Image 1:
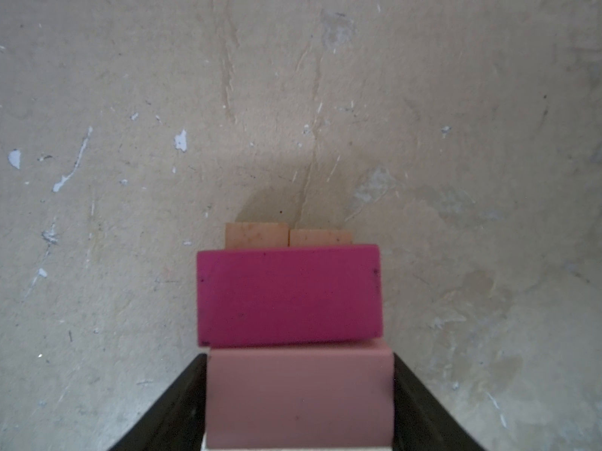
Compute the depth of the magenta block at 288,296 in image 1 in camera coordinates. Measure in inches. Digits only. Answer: 3.3
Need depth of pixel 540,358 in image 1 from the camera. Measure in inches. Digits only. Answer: 4.6
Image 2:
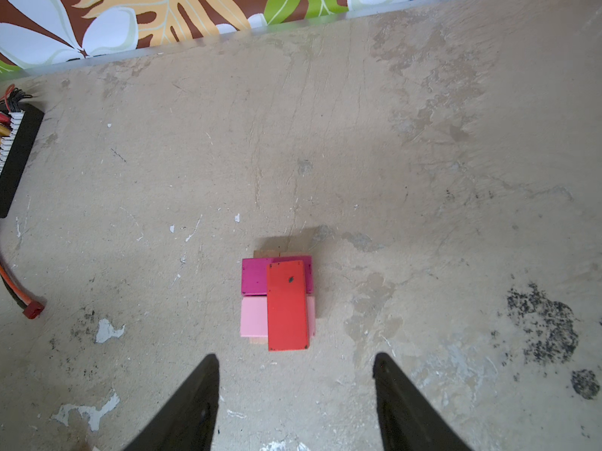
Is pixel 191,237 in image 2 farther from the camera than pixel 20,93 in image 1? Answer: Yes
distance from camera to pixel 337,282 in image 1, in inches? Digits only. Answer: 3.3
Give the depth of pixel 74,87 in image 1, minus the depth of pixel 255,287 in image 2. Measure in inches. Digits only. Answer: -4.0
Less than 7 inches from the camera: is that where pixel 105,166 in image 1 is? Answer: Yes
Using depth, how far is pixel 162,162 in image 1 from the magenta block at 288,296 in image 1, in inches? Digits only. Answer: 3.1
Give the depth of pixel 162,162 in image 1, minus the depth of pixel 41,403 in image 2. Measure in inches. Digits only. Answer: -4.9
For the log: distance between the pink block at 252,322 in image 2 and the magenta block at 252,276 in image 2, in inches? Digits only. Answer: 1.4
